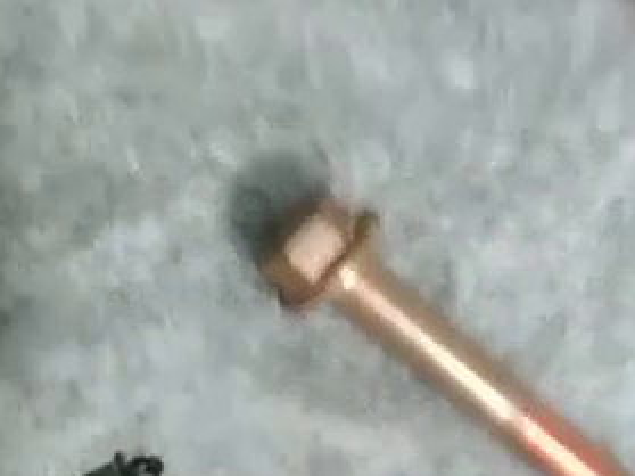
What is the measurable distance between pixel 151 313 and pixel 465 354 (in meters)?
0.05

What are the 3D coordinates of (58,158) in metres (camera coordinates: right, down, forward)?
(-0.040, -0.013, 0.158)

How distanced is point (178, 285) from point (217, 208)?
0.01m

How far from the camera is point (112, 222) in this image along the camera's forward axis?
0.16 metres

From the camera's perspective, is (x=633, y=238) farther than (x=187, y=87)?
Yes

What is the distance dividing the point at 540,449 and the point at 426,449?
0.02 metres

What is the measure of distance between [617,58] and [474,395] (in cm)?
6.6

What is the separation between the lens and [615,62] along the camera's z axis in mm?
193

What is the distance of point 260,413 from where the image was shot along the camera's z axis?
0.17 m

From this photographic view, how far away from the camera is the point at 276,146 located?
0.559 feet

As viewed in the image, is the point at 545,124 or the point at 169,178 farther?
the point at 545,124

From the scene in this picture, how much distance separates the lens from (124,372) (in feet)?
0.52

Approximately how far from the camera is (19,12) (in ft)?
0.52

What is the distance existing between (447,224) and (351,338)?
2.6 centimetres

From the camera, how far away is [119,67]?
16.3 cm

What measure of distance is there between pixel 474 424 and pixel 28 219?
8.2cm

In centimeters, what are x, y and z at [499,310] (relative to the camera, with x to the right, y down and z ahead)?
(3.1, 1.3, 18.0)

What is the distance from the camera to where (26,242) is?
0.509 feet

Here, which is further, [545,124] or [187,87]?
[545,124]

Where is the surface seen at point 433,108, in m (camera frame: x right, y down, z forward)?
(0.019, -0.021, 0.181)

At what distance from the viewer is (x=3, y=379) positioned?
152mm
